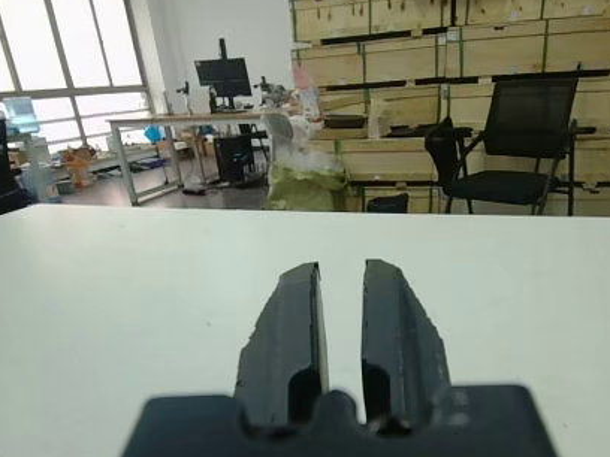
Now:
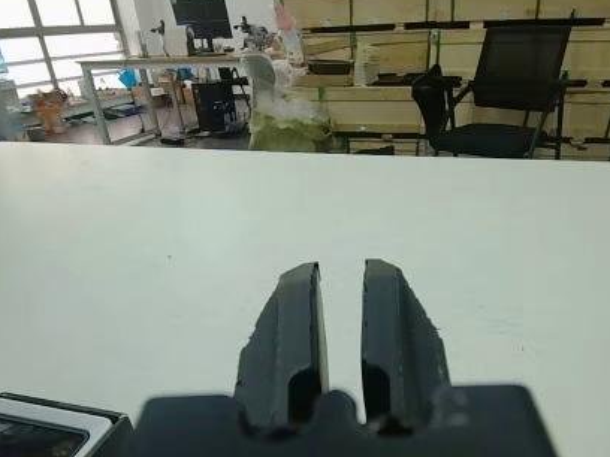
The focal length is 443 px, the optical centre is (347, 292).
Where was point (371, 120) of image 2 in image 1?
[385, 169]
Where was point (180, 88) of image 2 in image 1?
[202, 142]
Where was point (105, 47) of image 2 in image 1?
[132, 105]
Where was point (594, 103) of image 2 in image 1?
[604, 149]
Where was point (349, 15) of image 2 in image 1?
[362, 74]
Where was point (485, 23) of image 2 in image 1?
[493, 77]
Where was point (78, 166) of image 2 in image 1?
[114, 228]
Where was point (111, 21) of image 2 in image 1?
[138, 82]
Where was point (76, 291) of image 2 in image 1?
[120, 361]
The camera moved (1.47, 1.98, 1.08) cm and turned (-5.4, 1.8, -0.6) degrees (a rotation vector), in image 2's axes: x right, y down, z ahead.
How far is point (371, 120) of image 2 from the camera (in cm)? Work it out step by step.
In image 1: (385, 169)
Lens distortion: small
Corrected for the turn = (385, 169) rotated by (5.4, -1.8, 0.6) degrees = (374, 123)
Disparity in x = 374 - 371 = 3 px, too small to triangulate
Depth ≈ 283.4 cm
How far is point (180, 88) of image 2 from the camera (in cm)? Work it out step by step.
In image 1: (202, 142)
Lens distortion: small
Corrected for the turn = (202, 142) rotated by (5.4, -1.8, 0.6) degrees = (182, 90)
Disparity in x = 182 - 180 = 2 px, too small to triangulate
Depth ≈ 455.9 cm
